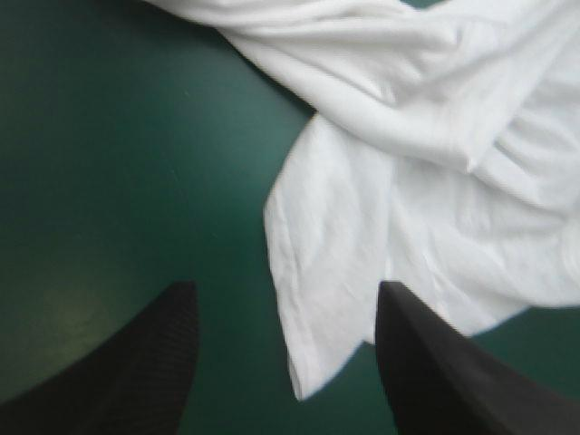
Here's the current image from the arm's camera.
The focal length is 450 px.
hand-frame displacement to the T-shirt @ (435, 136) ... Right: 98 mm, up: 3 mm, forward: 188 mm.
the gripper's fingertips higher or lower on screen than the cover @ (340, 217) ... Lower.
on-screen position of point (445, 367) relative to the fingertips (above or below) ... Below.
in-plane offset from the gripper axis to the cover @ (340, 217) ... Right: 37 mm, down: 50 mm.
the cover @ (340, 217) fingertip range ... 188 mm.
